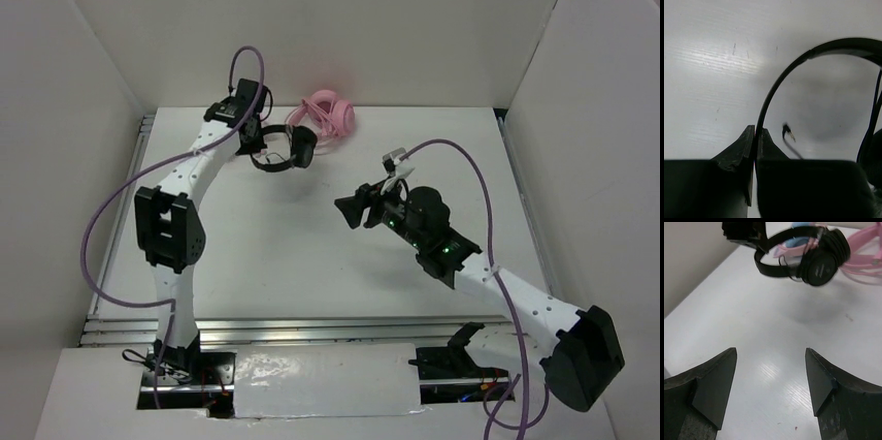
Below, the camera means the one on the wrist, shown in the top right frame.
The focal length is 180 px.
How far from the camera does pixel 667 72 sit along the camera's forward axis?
0.28 meters

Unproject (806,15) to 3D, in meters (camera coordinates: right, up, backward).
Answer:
(0.049, 0.137, -0.263)

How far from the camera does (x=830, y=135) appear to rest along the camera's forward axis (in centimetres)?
31.2

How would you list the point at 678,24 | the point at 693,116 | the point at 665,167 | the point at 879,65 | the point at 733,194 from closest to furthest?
the point at 665,167, the point at 733,194, the point at 879,65, the point at 678,24, the point at 693,116

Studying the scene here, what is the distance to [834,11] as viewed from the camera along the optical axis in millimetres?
262

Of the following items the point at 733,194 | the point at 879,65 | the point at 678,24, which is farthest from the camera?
the point at 678,24

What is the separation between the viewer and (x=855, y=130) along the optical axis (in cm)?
31.1

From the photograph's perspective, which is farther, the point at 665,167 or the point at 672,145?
the point at 672,145

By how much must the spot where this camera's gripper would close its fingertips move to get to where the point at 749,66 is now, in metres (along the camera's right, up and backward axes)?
(-0.025, 0.086, -0.132)

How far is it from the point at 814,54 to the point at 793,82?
0.526 ft

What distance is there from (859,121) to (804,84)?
114 millimetres

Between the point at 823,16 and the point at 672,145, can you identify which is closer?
the point at 823,16

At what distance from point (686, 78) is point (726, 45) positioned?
8.5cm

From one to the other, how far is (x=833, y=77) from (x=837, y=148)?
0.411 feet

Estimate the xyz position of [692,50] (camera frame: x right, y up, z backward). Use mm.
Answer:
(-126, 91, -274)

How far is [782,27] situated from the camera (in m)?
0.27

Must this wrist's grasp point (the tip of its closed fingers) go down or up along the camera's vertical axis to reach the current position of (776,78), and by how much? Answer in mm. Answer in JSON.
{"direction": "up", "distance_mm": 66}

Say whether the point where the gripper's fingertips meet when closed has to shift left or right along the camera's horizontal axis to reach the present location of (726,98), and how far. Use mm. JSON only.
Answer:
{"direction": "left", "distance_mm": 65}

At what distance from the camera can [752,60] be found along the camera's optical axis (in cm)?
27.9

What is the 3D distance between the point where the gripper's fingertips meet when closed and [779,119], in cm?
15.7

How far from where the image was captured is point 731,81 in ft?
0.94

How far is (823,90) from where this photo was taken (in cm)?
29.2

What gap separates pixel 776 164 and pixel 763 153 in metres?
0.06

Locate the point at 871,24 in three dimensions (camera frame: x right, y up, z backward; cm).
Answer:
(14.5, 12.5, -26.7)

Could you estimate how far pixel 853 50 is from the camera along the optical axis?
0.13 metres

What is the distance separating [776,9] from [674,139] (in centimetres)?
27.8

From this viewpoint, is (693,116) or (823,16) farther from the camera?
(693,116)
